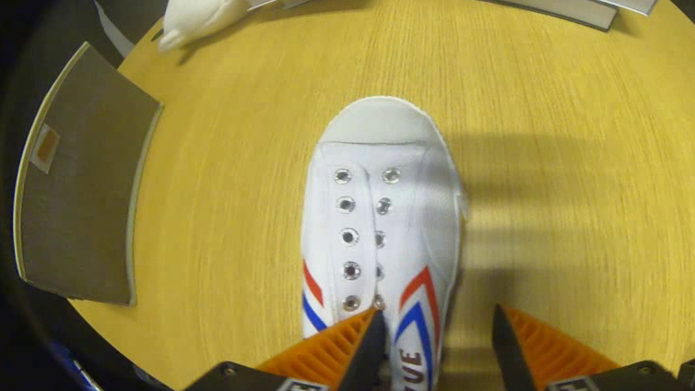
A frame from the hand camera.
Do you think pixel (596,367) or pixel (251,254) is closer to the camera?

pixel (596,367)

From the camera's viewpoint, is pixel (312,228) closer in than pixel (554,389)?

no

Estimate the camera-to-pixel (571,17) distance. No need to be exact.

around 18 cm

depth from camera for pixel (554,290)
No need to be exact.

around 15 cm

